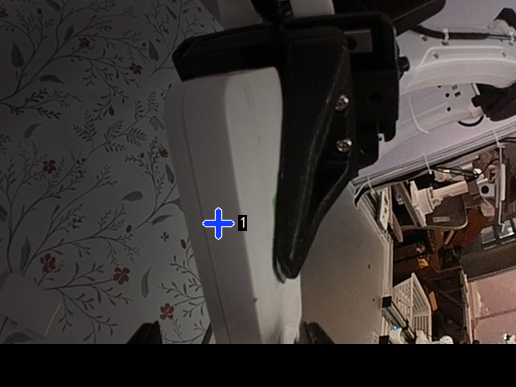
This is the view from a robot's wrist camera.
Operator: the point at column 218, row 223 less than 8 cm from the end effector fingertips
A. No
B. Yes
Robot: B
